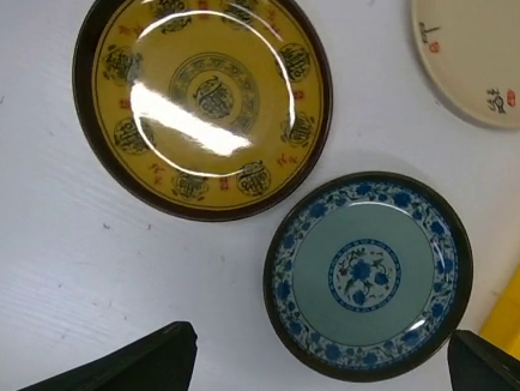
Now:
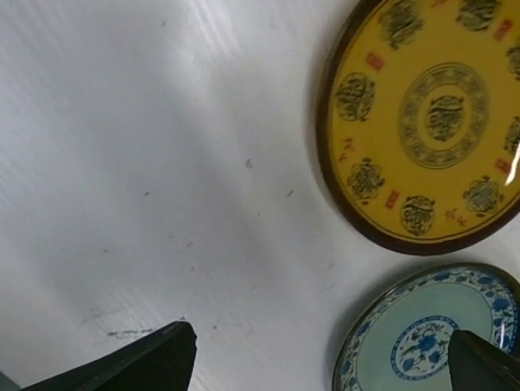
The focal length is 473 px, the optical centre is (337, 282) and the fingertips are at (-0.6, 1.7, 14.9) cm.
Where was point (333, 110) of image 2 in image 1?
[122, 156]
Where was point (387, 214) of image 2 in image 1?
[227, 194]
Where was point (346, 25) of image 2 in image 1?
[80, 107]
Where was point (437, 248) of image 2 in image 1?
[286, 191]
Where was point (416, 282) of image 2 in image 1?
[296, 228]
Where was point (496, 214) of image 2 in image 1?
[315, 133]
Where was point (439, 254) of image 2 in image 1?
[290, 194]
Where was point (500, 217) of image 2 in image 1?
[319, 134]
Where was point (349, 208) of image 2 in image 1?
[188, 210]
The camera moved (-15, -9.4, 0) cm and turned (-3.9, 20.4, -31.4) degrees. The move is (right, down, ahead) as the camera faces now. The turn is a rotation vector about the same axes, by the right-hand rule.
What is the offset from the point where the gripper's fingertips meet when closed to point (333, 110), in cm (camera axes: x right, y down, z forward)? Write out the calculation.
In image 1: (122, 156)
Lens distortion: small
With the camera's turn undone = (122, 156) rotated by (3.9, -20.4, 31.4) degrees = (15, -85)
Shift in x = 15 - 333 = -318 px
Pixels from centre = 15 - 337 = -322 px
Depth = (focal length * move right - pixels from centre * move ahead) / shift = (473 * (-15) - (-322) * 0) / (-318) = (-7095 - 0) / (-318) = -7095 / (-318) = 22.3 cm
Right of the camera = (x - centre x) * depth / focal length = (333 - 337) * 22.3 / 473 = -0.2 cm
Down from the camera = (y - centre y) * depth / focal length = (110 - 282) * 22.3 / 473 = -8.1 cm
From the fingertips = (right, down, depth) - fingertips = (-0.2, -8.1, 22.3) - (-0.6, 1.7, 14.9) = (0.4, -9.8, 7.4) cm
Would the fingertips close on that exact spot? no
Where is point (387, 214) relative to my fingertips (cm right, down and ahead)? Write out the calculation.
In image 1: (227, 194)
Lens distortion: small
With the camera's turn undone = (227, 194) rotated by (3.9, -20.4, 31.4) degrees = (117, 45)
Shift in x = 117 - 387 = -270 px
Pixels from centre = 117 - 337 = -220 px
Depth = (focal length * move right - pixels from centre * move ahead) / shift = (473 * (-15) - (-220) * 0) / (-270) = (-7095 - 0) / (-270) = -7095 / (-270) = 26.3 cm
Right of the camera = (x - centre x) * depth / focal length = (387 - 337) * 26.3 / 473 = 2.8 cm
Down from the camera = (y - centre y) * depth / focal length = (214 - 282) * 26.3 / 473 = -3.8 cm
From the fingertips = (right, down, depth) - fingertips = (2.8, -3.8, 26.3) - (-0.6, 1.7, 14.9) = (3.4, -5.5, 11.4) cm
Would the fingertips close on that exact spot? no
